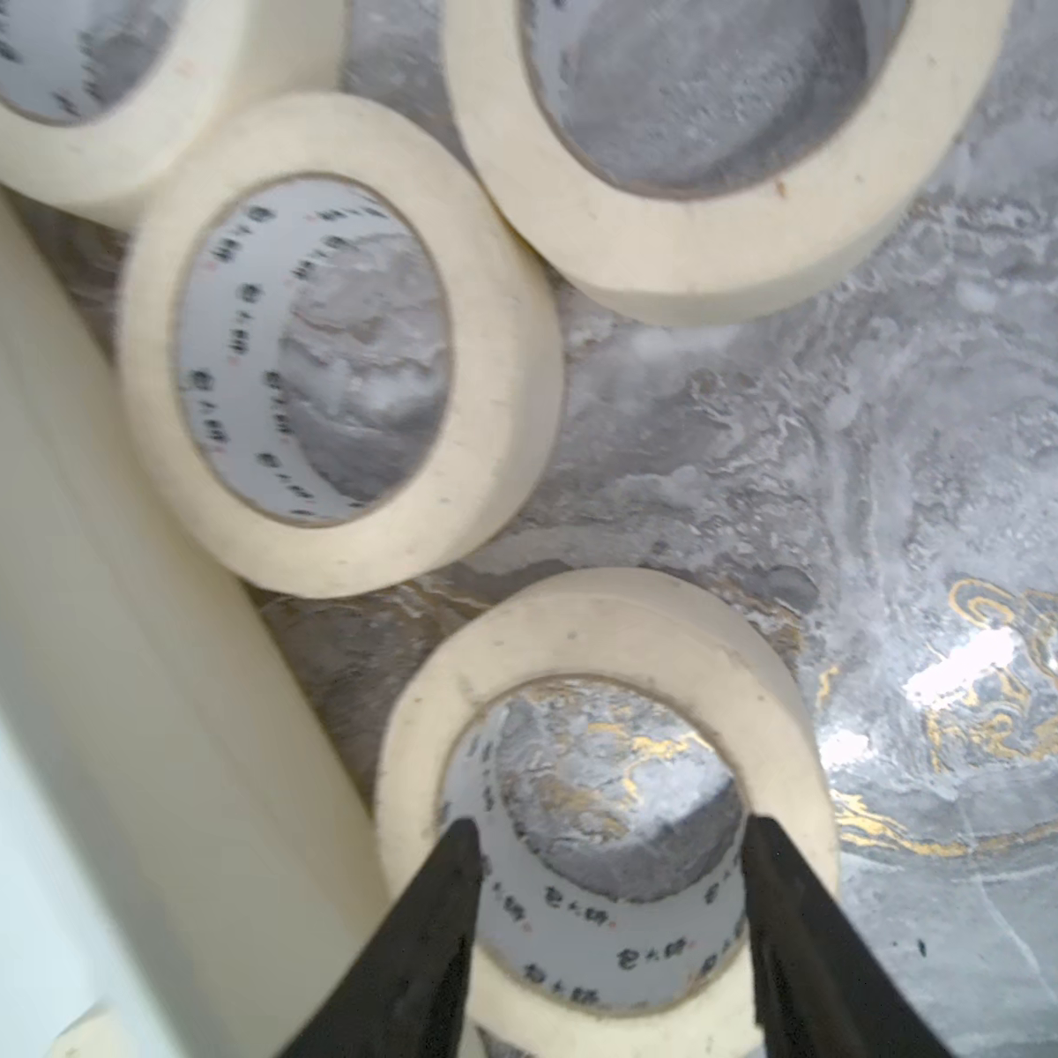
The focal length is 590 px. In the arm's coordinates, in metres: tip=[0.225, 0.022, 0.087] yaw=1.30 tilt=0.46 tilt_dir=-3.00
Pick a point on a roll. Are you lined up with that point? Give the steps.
Roll: at (603, 631)
Spot straight below the gripper: (673, 693)
Offset right in the image ≈ -0.013 m
Offset up in the image ≈ 0.024 m
Image right, in the arm's axes = (cos(yaw), sin(yaw)) = (cos(1.30), sin(1.30)) = (0.267, 0.964)
Image up, in the arm's axes = (-sin(yaw), cos(yaw)) = (-0.964, 0.267)
Move = offset right × image right + offset up × image up = -0.013 × (0.267, 0.964) + 0.024 × (-0.964, 0.267) = (-0.027, -0.006) m
Target = tip + move = (0.225, 0.022) + (-0.027, -0.006) = (0.198, 0.016) m
Distance to move = √((-0.027)² + (-0.006)²) = 0.028 m
Lined up (within 0.02 m)? 0.028 ≥ 0.02, so no
